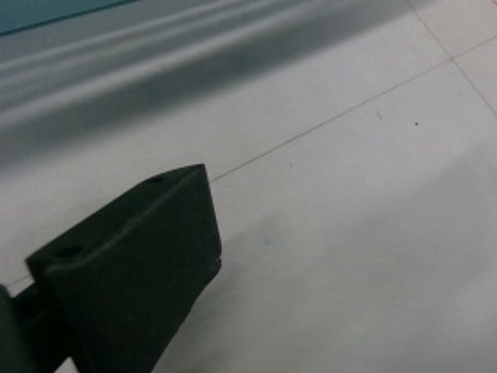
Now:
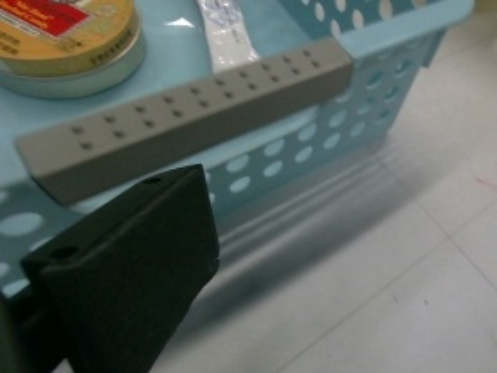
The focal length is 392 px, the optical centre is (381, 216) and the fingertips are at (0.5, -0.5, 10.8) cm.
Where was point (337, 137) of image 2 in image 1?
out of view
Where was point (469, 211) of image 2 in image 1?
[479, 34]
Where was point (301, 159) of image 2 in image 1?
out of view
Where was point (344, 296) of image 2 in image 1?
[316, 104]
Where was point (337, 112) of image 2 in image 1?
out of view
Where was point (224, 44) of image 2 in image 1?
out of view
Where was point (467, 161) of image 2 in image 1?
out of view
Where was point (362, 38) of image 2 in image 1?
out of view
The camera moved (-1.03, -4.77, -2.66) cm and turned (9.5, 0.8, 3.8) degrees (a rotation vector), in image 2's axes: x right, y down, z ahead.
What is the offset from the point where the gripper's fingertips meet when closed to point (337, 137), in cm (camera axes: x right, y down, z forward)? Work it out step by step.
Same point in image 1: out of view, so can't triangulate
Depth by eye ≈ 17.2 cm
Right of the camera = (x − centre x) × depth ÷ focal length = (337 − 381) × 17.2 ÷ 392 = -1.9 cm
Down from the camera = (y − centre y) × depth ÷ focal length = (137 − 216) × 17.2 ÷ 392 = -3.5 cm
From the fingertips = (right, down, depth) − fingertips = (-1.9, -3.5, 17.2) − (0.5, -0.5, 10.8) = (-2.4, -3.0, 6.4) cm
Between the fingers? no
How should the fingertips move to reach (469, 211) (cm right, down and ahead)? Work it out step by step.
Same point in image 1: (479, 34)
Lens distortion: small
Corrected for the turn = (479, 34) rotated by (-9.5, -0.8, -3.8) degrees = (458, 103)
Parallax in y = 103 − 211 = -108 px
Pixels from centre = 103 − 216 = -113 px
Depth = (focal length × move down − pixels from centre × move ahead) ÷ parallax = (392 × (-4.77) − (-113) × (-2.66)) ÷ (-108) = (-1869.84 − 300.58) ÷ (-108) = -2170.42 ÷ (-108) = 20.1 cm
Right of the camera = (x − centre x) × depth ÷ focal length = (469 − 381) × 20.1 ÷ 392 = 4.5 cm
Down from the camera = (y − centre y) × depth ÷ focal length = (211 − 216) × 20.1 ÷ 392 = -0.3 cm
From the fingertips = (right, down, depth) − fingertips = (4.5, -0.3, 20.1) − (0.5, -0.5, 10.8) = (4.0, 0.2, 9.3) cm
Between the fingers? no
